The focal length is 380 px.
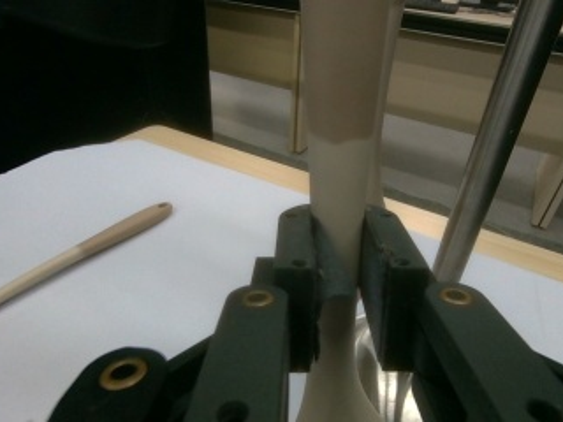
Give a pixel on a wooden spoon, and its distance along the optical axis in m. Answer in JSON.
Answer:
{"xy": [44, 269], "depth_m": 0.387}

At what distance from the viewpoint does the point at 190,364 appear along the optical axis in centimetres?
6.5

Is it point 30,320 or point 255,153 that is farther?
point 255,153

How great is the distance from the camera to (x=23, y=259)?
0.413m

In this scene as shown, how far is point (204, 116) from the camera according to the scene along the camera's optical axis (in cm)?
155.1

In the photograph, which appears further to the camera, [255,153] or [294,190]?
[255,153]

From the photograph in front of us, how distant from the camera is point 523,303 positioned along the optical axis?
38.0cm

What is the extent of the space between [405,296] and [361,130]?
34 millimetres

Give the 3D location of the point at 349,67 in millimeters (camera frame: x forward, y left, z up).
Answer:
(69, -12, 26)

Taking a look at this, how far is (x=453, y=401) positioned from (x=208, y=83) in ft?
5.018

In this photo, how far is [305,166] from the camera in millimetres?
1890

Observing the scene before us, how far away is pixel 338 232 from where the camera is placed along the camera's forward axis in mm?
88

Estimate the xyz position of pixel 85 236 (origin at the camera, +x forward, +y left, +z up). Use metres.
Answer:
(0.446, 0.224, -0.029)

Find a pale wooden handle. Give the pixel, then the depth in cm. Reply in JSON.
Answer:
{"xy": [342, 132], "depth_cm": 7.3}

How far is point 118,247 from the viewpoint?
0.434 metres

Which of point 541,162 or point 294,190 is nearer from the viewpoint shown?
point 294,190

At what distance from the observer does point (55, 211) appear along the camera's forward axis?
1.579 feet

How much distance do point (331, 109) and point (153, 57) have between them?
5.276ft

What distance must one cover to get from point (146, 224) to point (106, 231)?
45 mm
